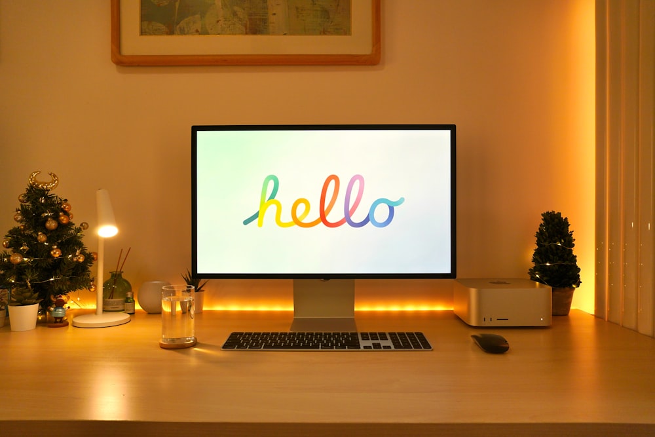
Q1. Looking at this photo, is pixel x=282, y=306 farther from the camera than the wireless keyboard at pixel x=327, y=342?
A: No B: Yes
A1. B

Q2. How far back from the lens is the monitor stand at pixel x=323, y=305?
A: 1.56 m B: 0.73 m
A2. A

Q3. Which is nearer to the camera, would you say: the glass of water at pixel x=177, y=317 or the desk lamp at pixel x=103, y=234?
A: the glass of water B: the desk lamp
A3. A

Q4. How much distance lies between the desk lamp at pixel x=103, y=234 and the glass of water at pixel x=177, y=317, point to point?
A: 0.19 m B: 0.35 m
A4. B

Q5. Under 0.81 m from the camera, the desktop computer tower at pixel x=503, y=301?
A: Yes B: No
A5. B

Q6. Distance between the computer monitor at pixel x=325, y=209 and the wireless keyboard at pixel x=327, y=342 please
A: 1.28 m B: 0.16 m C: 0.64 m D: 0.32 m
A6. D

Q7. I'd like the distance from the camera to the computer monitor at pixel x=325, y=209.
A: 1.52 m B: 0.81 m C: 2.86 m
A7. A

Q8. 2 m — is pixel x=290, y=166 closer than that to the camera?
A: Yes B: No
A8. A

